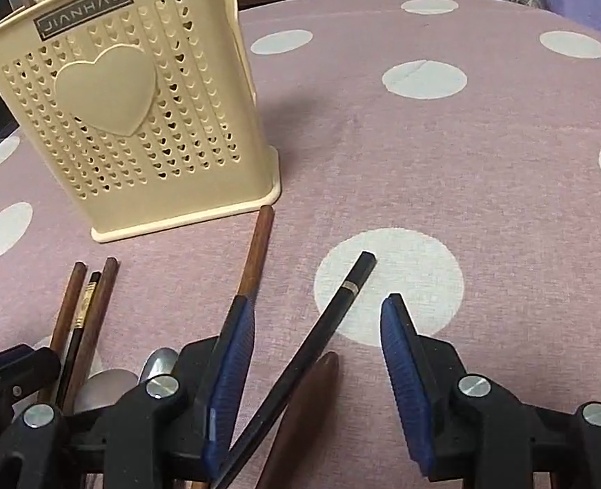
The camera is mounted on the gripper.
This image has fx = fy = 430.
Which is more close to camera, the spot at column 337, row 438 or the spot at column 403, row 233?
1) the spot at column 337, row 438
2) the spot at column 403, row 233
1
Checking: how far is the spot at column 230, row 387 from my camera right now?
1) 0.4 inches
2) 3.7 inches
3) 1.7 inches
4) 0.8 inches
2
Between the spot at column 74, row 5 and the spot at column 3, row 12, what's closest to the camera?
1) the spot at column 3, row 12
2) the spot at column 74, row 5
2
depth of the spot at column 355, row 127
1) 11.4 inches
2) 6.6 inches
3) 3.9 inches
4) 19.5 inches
1
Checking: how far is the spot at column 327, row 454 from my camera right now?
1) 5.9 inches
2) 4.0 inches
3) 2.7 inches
1
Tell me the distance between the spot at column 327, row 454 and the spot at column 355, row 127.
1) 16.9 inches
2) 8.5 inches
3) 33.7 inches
2
